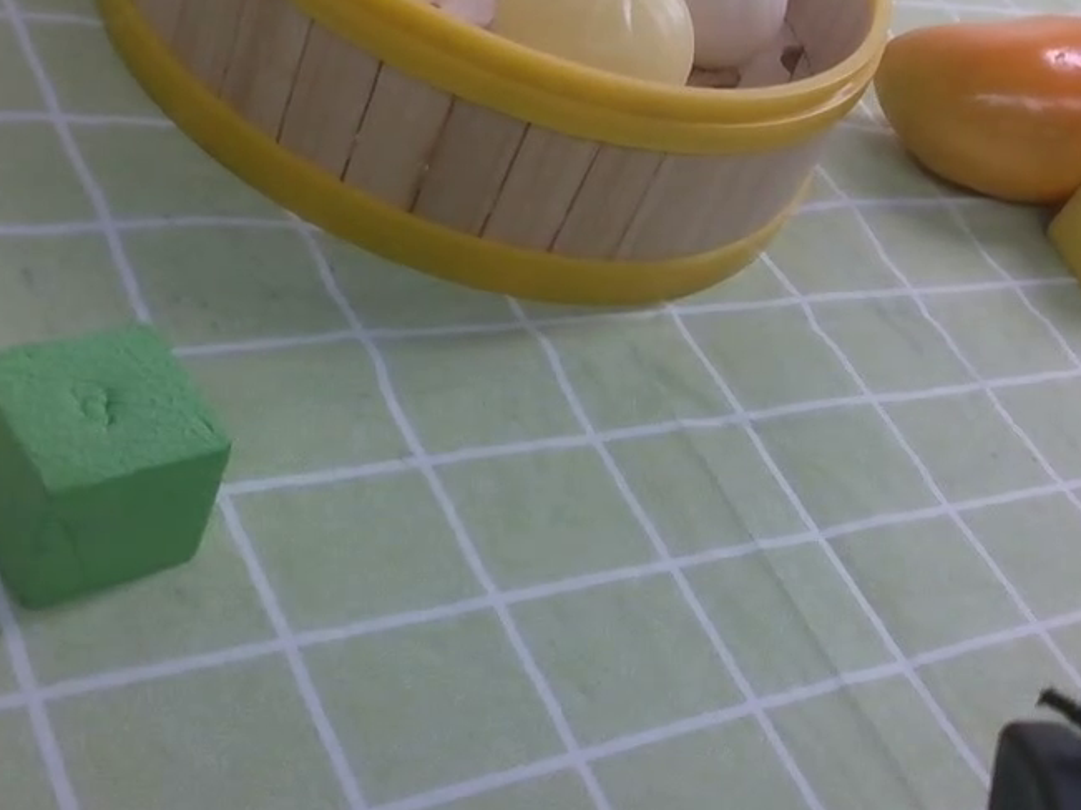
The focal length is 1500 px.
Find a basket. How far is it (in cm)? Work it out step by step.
Location: (557, 183)
Edges: (135, 73), (872, 73)
Apparent size = 872 − 135 = 737 px
Actual size ≈ 20.0 cm
Distance = focal length × actual size / apparent size = 1500 × 20.0 / 737 = 40.7 cm
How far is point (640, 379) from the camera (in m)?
0.41
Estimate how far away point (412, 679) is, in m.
0.31
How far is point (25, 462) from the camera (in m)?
0.27
